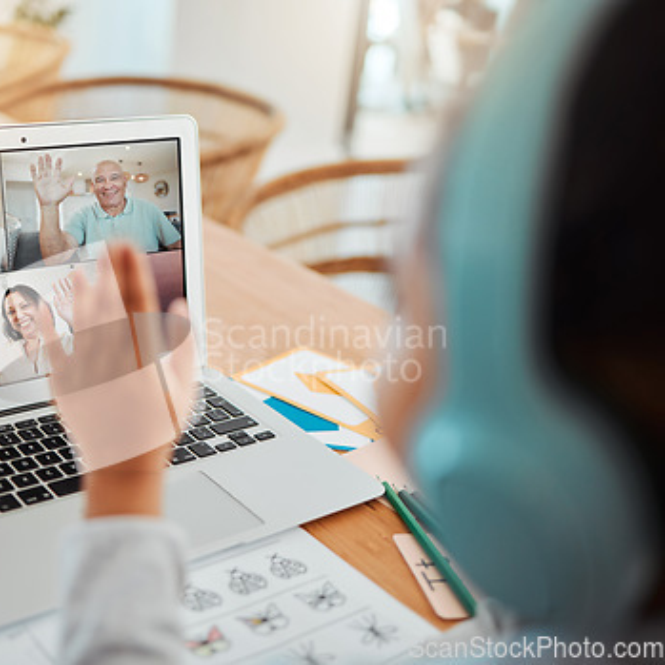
What's the z-distance of the point at [486, 435] from the camera? A rough figure will do. Tell me briefly.
Looks like 67 cm.
Depth estimate for the laptop, please. A rough figure will do. Answer in a sentence.
It's 104 cm away.
Is it the case that the laptop keyboard lies farther from the camera than the point at [141, 486]?
Yes.
Identify the one closer to the camera: the point at [585, 269] or the pencil at [431, 551]. Answer in a sentence.
The point at [585, 269] is nearer the lens.
Based on this photo, what's the distance between the pencil at [431, 551] and the laptop at [14, 429]? A rough figure will do. Tell me briefly.
Somewhere around 33 cm.
Tell me the distance between the laptop keyboard at [42, 460] and the point at [585, 269]. A rough figure will do. Tell me briefly.
~50 cm
What distance is the point at [532, 164] from the camera at? A rough figure will do. Answer in a sentence.
It's roughly 62 cm from the lens.
